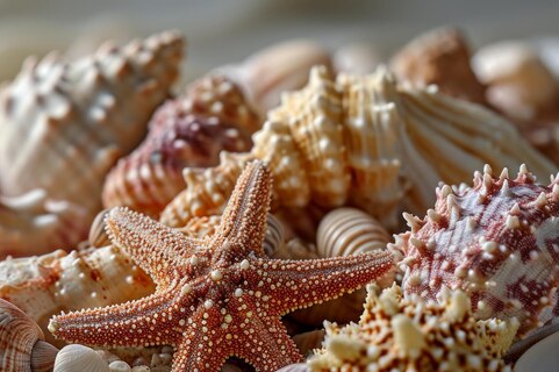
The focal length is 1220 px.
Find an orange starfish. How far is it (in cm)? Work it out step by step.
Location: (216, 290)
Edge pixels: (49, 324), (391, 257)
Size in the image = √((391 - 49)² + (324 - 257)²) = 349 px
True size ≈ 8.2 cm
Distance = focal length × true size / size in the image = 1220 × 8.2 / 349 = 28.7 cm
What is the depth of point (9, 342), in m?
0.285
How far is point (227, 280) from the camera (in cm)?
28.7
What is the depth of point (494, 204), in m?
0.282
